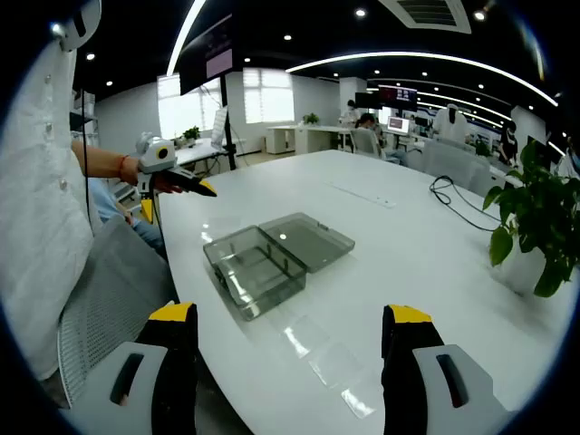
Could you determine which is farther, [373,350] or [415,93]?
[415,93]

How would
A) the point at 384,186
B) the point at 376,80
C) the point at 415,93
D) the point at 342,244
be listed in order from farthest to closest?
the point at 376,80 > the point at 415,93 > the point at 384,186 > the point at 342,244

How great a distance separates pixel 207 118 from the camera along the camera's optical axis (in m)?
4.008

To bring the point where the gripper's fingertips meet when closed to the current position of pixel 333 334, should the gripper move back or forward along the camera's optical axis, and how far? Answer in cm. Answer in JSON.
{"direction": "forward", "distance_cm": 9.2}

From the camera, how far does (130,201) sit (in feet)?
8.120

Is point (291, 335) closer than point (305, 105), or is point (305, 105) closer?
point (291, 335)

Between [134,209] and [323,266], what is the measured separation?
1.385 m

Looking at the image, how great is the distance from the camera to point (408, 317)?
80 millimetres

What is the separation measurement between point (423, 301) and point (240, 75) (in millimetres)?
5784

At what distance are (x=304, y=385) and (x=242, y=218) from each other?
411 millimetres

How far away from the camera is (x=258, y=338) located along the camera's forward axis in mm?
217

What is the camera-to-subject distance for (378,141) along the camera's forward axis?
1.824 meters

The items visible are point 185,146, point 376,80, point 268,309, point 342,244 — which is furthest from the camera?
point 376,80

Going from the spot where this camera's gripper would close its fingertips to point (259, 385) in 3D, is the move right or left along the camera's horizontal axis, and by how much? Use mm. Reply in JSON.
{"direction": "left", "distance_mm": 39}

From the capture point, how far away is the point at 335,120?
6.131 meters

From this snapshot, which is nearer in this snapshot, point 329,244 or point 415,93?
point 329,244

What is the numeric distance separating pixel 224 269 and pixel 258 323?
134mm

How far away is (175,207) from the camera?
58.3 centimetres

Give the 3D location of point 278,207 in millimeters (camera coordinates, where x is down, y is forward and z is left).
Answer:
(-42, 543, 34)

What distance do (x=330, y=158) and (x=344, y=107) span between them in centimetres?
548.5

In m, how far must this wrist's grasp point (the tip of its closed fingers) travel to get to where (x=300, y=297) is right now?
0.160

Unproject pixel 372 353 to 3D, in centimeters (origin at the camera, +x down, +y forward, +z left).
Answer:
(16.6, 18.4, -10.4)

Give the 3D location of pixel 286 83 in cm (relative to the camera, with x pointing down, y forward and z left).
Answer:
(-419.6, 473.7, 11.0)

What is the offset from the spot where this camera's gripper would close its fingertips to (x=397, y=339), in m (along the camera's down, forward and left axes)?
(-0.007, -0.059, -0.045)

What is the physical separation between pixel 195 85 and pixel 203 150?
1.385ft

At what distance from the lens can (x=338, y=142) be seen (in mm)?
4142

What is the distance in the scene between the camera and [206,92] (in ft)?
12.080
